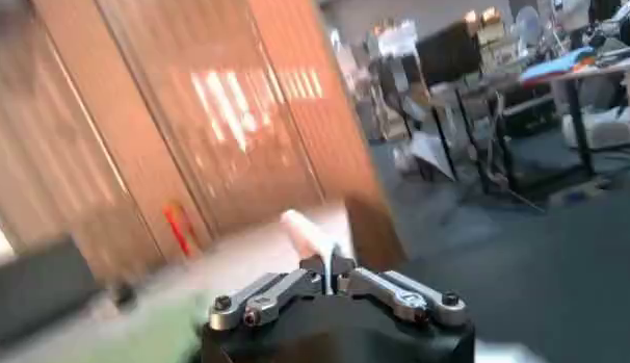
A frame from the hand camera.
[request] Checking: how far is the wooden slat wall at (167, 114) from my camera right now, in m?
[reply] 1.298 m.
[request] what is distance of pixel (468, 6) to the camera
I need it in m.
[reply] 6.701 m.
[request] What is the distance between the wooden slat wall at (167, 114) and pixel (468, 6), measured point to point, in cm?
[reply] 719.6 cm.
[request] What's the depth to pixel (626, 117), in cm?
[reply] 245.0 cm.
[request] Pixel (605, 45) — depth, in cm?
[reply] 234.5 cm.
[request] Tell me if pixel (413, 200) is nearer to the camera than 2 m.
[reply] No.
